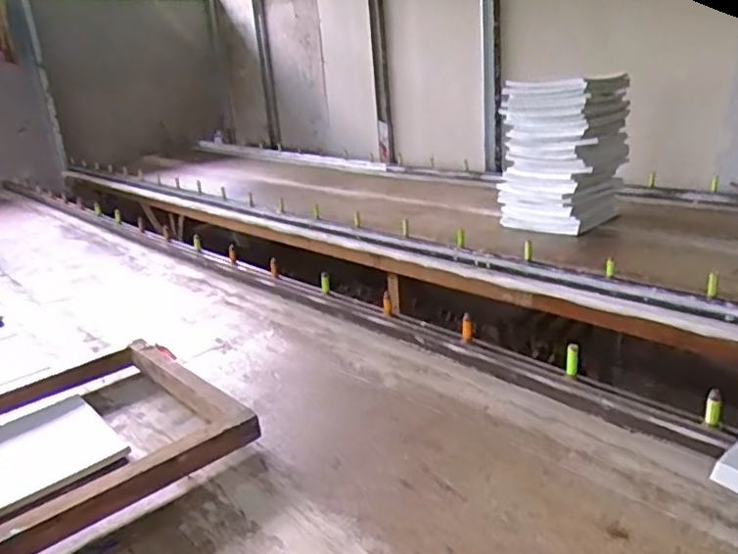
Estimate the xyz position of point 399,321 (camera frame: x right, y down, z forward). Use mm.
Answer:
(57, 82, 1136)

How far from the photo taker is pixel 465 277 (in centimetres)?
150.2

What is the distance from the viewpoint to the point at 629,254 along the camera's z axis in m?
1.469

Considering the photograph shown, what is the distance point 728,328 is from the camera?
1.035m

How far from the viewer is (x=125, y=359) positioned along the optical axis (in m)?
1.059

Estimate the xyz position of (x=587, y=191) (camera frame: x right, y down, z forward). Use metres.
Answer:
(0.576, -0.226, 1.627)

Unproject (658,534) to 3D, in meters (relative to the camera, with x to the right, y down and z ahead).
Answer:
(0.295, 0.263, 0.631)

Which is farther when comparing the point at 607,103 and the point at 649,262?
the point at 607,103

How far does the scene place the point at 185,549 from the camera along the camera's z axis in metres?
0.667

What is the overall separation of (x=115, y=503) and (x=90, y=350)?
0.494 meters

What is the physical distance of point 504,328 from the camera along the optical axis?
6.609 feet

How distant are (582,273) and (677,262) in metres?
0.291

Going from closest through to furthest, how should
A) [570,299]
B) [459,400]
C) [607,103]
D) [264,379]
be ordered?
[459,400] → [264,379] → [570,299] → [607,103]

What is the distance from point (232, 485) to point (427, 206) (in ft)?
4.603

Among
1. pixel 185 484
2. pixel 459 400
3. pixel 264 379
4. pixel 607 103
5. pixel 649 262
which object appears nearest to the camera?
pixel 185 484

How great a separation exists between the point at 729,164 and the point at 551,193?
2.846ft

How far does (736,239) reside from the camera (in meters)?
1.470

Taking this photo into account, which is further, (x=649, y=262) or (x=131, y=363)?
(x=649, y=262)

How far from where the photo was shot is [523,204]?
1.715m

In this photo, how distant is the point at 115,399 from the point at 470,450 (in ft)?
1.938

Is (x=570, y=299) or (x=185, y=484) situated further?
(x=570, y=299)

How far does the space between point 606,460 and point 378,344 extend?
451mm

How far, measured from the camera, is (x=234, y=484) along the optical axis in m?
0.772
